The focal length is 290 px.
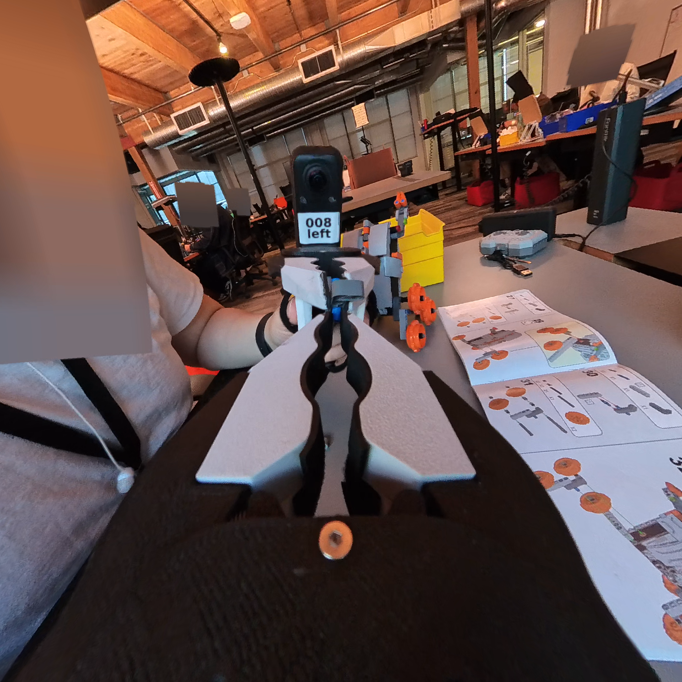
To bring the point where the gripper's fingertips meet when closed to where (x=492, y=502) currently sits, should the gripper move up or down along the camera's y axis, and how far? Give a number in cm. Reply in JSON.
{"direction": "down", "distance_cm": 4.7}

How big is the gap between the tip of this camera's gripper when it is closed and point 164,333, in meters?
0.276

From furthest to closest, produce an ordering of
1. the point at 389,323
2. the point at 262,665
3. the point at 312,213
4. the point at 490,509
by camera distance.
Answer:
the point at 389,323
the point at 312,213
the point at 490,509
the point at 262,665

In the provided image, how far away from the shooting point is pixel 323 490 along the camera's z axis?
0.782ft

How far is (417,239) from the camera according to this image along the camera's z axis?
18.87 inches

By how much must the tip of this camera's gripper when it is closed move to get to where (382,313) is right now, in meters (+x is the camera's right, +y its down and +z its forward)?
(0.056, -0.022, 0.217)

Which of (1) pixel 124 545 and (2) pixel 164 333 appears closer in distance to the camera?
(1) pixel 124 545

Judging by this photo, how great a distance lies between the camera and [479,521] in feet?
0.184

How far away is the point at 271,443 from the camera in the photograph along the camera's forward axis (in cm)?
7.2

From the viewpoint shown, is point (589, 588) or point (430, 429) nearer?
point (589, 588)

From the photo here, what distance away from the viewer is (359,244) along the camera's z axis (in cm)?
36.9

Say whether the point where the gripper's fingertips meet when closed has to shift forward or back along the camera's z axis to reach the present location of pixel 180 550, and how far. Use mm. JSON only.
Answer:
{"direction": "back", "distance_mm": 104}

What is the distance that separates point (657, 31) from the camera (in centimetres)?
404.7

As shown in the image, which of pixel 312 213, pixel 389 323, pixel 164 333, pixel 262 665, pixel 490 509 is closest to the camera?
pixel 262 665

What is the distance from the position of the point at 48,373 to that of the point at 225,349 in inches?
8.02

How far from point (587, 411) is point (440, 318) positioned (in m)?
0.215

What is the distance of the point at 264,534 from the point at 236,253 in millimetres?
3768

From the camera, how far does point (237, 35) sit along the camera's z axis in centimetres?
458.9

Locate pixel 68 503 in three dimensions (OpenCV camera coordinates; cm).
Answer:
(-20.7, 12.3, 21.7)

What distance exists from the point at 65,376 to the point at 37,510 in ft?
0.315

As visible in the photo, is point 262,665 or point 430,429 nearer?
point 262,665

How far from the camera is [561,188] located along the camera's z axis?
3.192 metres

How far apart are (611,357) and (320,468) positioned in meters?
0.280

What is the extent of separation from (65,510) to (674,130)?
8.669 feet

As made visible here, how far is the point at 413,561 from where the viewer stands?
4.7 cm

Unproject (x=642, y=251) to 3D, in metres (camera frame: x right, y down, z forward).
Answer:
(0.429, -0.128, 0.407)

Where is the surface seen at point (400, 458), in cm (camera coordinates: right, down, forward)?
(1.4, 2.8, 6.8)
